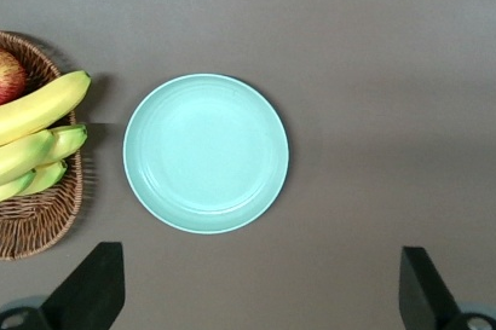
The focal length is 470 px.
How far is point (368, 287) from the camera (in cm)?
61.9
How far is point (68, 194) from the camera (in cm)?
56.8
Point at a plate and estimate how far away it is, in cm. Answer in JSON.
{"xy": [207, 145], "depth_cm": 58.2}
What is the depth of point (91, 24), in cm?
56.3
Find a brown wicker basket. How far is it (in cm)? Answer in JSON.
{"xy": [16, 229], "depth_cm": 58.1}
